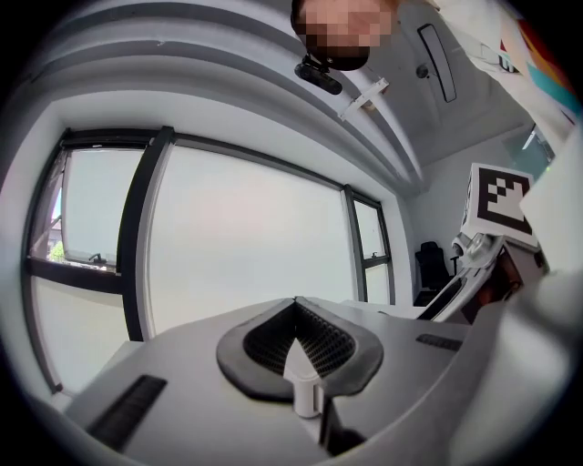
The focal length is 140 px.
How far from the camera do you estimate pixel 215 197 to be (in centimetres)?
74.3

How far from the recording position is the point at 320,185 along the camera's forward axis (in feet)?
4.341

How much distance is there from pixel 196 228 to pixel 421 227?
3.289m

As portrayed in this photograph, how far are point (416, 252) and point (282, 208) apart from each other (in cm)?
261.5

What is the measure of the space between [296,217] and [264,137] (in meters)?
0.612

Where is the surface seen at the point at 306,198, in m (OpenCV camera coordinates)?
(0.118, -0.296, 1.167)

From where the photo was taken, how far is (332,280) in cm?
114.2

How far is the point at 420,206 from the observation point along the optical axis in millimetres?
2076

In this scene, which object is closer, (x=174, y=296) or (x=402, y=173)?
(x=174, y=296)

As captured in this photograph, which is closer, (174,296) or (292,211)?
(174,296)

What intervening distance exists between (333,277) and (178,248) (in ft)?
3.779

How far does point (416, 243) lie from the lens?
2.123 m

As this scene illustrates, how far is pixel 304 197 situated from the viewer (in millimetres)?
1158

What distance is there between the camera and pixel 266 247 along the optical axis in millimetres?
866

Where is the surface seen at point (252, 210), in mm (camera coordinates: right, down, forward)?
(-262, -145, 868)

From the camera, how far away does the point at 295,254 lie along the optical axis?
3.215ft

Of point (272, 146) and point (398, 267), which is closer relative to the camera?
point (272, 146)
